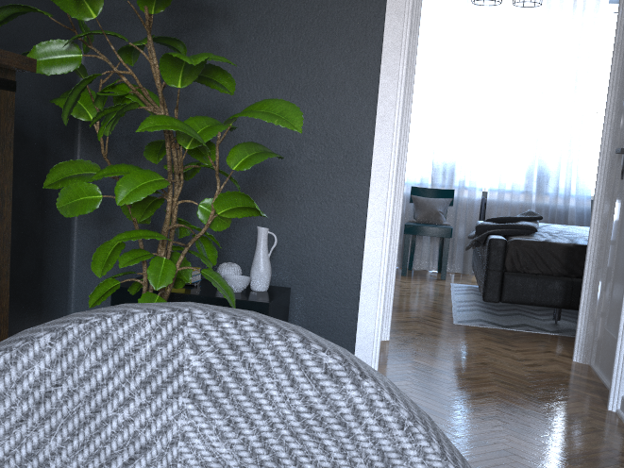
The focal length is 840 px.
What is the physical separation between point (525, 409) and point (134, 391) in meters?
3.10

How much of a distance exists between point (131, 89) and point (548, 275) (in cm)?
341

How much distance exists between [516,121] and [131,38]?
4996 mm

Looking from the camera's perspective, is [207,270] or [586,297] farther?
[586,297]

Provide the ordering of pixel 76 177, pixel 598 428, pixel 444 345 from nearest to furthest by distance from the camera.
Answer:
pixel 76 177
pixel 598 428
pixel 444 345

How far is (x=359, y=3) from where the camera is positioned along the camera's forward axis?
360 centimetres

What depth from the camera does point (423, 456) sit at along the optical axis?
549 millimetres

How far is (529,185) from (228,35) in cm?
487

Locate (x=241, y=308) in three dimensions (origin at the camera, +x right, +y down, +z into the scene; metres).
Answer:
(-0.27, 0.29, 3.22)

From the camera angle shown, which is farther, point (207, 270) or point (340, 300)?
point (340, 300)

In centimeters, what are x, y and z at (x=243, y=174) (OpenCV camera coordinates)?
(-31, -26, 373)

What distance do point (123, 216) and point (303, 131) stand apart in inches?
36.2

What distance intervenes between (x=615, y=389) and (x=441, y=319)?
1973 mm

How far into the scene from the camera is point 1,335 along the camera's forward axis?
2.43 metres

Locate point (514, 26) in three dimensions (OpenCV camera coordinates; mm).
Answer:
(1844, -1883, 7908)

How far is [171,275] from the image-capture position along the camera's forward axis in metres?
2.57

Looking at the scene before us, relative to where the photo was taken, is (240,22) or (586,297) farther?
(586,297)

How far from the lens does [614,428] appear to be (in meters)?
3.28

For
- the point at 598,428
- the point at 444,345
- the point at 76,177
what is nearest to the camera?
the point at 76,177

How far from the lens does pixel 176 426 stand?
583mm

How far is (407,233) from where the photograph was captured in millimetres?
7547

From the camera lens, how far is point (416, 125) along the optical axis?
8.06 metres

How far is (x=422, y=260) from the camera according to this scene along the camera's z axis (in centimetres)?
818
